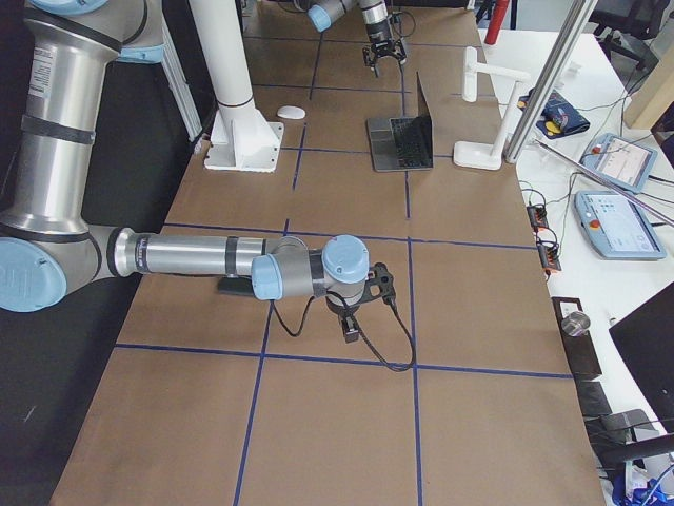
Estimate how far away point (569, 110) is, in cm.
173.5
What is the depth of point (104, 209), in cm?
109.2
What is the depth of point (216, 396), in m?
0.965
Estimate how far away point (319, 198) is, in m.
1.340
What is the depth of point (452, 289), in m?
1.143
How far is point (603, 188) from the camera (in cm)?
150.3
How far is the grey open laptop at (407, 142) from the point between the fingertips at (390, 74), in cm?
26.6
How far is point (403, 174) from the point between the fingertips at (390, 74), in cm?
34.3
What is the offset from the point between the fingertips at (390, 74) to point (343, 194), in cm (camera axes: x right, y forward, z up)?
-15.9, 1.5, -41.0
